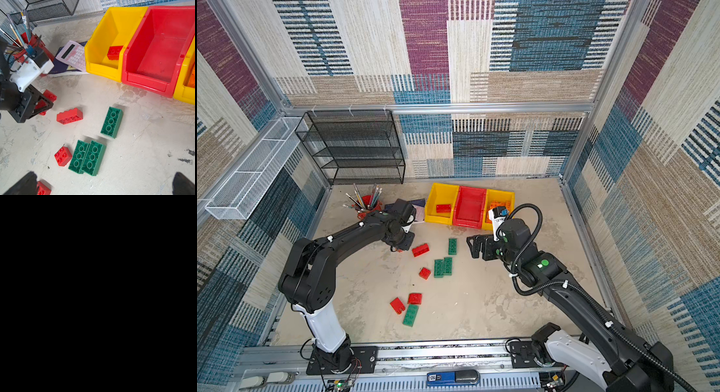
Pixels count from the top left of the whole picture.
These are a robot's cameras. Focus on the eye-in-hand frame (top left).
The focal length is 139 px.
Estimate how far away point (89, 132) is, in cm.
35.8
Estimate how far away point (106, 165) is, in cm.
30.7
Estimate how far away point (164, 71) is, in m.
0.34
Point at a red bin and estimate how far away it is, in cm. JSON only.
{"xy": [165, 36], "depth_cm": 37.2}
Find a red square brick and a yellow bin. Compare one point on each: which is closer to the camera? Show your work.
Red square brick: at (63, 155), depth ≈ 33.5 cm
Yellow bin: at (97, 31), depth ≈ 37.9 cm
Depths: 33.5 < 37.9
Closer to the camera: red square brick
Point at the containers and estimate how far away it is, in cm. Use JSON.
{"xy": [148, 82], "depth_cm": 30.1}
